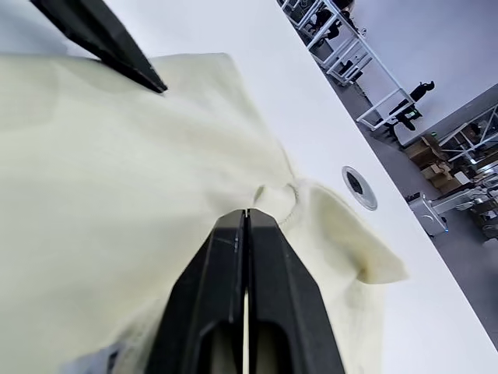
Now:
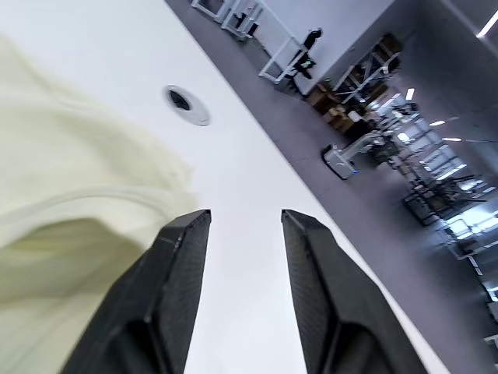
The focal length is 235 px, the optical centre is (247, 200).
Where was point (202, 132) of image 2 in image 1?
[376, 217]
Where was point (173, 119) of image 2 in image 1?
[354, 204]
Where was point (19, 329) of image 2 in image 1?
out of view
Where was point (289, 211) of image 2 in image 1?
on the gripper
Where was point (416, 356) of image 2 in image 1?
on the gripper
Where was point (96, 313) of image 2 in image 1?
on the gripper
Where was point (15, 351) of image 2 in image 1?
out of view
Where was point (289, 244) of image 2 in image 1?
on the gripper
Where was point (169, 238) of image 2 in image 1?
on the gripper
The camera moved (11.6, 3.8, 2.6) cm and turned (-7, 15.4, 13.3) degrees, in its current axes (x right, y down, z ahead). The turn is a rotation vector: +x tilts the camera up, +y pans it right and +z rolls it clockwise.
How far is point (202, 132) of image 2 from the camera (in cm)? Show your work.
In image 1: (376, 217)
Lens distortion: small
Corrected for the turn = (376, 217) rotated by (7, -15.4, -13.3) degrees = (301, 168)
Parallax in x = 301 - 202 = 99 px
Pixels from centre = 301 - 247 = 54 px
Depth = (focal length * move right - pixels from centre * move ahead) / parallax = (235 * 11.6 - 54 * 2.6) / 99 = (2726 - 140.4) / 99 = 2585.6 / 99 = 26.1 cm
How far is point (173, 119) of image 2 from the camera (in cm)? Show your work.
In image 1: (354, 204)
Lens distortion: small
Corrected for the turn = (354, 204) rotated by (7, -15.4, -13.3) degrees = (281, 160)
Parallax in x = 281 - 173 = 108 px
Pixels from centre = 281 - 247 = 34 px
Depth = (focal length * move right - pixels from centre * move ahead) / parallax = (235 * 11.6 - 34 * 2.6) / 108 = (2726 - 88.4) / 108 = 2637.6 / 108 = 24.4 cm
